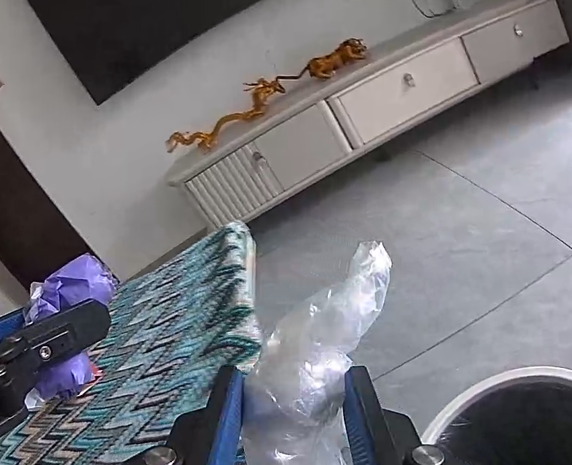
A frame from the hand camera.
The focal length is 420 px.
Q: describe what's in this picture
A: A tilted view of a room with a grey tiled floor, a long low cabinet along the wall, zigzag-patterned fabric, and gripper jaws around a piece of crumpled clear plastic in front.
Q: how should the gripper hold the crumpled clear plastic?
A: Firm grip, since it's light and slippery
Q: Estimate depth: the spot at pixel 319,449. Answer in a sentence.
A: It's roughly 10.9 cm from the lens.
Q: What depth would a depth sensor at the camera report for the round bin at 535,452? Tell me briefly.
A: 40.9 cm, roughly.
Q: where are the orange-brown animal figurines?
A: They're on top of the long low cabinet.
